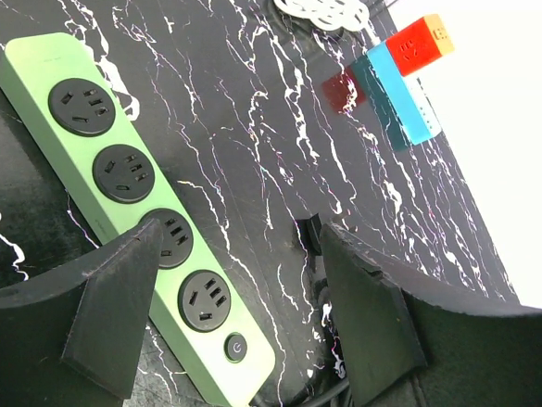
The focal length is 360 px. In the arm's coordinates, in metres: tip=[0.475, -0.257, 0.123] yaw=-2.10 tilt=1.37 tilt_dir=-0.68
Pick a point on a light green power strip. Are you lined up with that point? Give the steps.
Light green power strip: at (36, 61)
Spot straight below the gripper: (138, 278)
Gap right in the picture ≈ -0.090 m
Gap up in the picture ≈ 0.102 m
Picture right, in the arm's axes = (cos(yaw), sin(yaw)) = (cos(-2.10), sin(-2.10)) = (-0.505, -0.863)
Picture up, in the arm's axes = (-sin(yaw), cos(yaw)) = (0.863, -0.505)
Move = gap right * picture right + gap up * picture up = -0.090 * (-0.505, -0.863) + 0.102 * (0.863, -0.505) = (0.133, 0.026) m
Goal = tip + move = (0.475, -0.257) + (0.133, 0.026) = (0.608, -0.231) m
Distance to move = sqrt(0.133^2 + 0.026^2) = 0.136 m
Lined up (within 0.02 m)? 0.136 >= 0.02, so no
